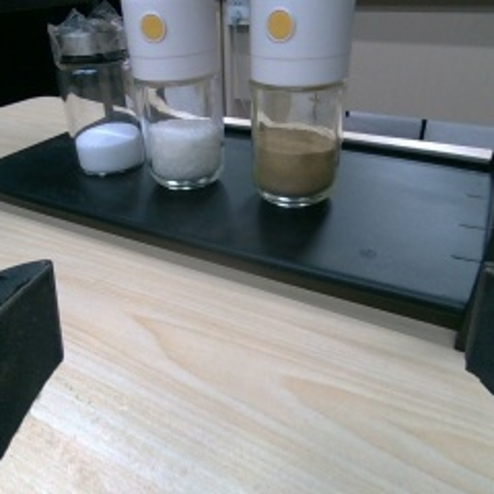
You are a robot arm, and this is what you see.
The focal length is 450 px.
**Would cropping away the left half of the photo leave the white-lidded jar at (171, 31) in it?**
no

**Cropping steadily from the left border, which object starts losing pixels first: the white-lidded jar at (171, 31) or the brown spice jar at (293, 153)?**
the white-lidded jar

